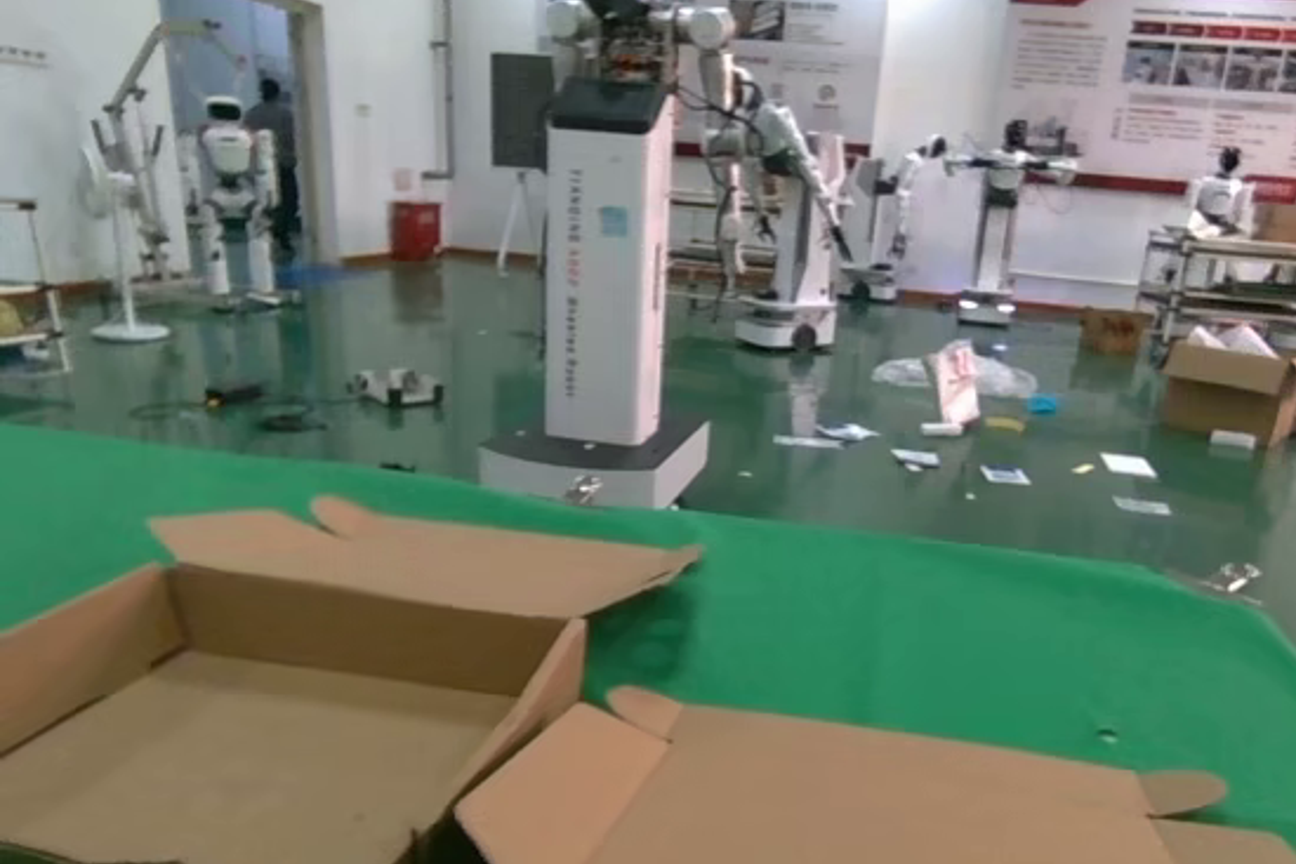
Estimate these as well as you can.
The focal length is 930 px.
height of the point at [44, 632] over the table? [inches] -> Approximately 1.9 inches.
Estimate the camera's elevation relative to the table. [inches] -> Approximately 11.4 inches.
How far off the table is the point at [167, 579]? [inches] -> Approximately 1.7 inches.
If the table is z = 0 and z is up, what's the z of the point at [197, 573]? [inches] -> Approximately 1.9 inches.
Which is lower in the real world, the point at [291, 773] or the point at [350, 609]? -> The point at [291, 773].
